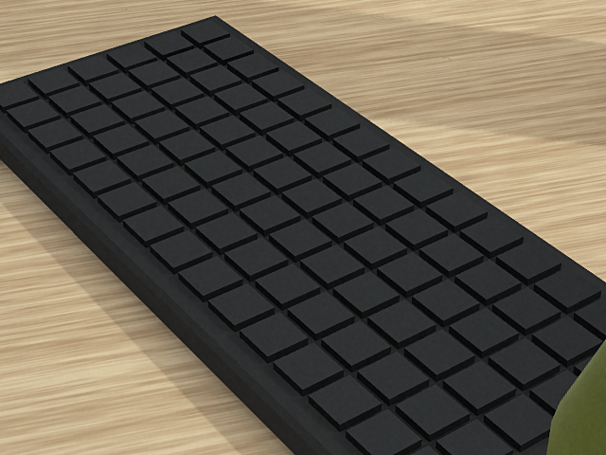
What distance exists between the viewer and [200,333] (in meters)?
0.449

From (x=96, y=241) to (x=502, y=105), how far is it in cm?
19.8

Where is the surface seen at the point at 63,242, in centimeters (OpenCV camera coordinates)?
(-9.0, 0.5, 51.1)

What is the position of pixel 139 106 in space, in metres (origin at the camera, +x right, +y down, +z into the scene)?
(-0.067, -0.049, 0.559)

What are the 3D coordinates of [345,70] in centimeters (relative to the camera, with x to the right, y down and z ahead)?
(1.9, -7.1, 61.8)

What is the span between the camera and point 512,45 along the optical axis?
63.8 centimetres

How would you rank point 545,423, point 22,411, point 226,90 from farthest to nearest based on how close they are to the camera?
1. point 226,90
2. point 22,411
3. point 545,423

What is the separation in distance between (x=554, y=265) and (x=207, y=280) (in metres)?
0.120

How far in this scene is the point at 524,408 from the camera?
41.4 cm

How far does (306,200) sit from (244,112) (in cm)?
6.8

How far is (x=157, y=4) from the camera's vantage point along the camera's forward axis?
672 mm

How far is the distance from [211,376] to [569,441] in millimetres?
239

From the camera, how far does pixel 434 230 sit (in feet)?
1.604

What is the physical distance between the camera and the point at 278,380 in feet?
1.406

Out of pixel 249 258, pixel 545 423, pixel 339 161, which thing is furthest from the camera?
pixel 339 161

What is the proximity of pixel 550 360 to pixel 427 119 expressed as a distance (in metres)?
0.177

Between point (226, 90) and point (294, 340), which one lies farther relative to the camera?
point (226, 90)

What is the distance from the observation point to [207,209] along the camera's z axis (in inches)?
19.65

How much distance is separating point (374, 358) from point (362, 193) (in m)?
0.093

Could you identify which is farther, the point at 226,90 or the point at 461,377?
the point at 226,90

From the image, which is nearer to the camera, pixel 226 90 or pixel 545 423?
pixel 545 423

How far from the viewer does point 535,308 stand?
1.487 feet

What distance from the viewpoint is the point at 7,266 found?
19.64 inches
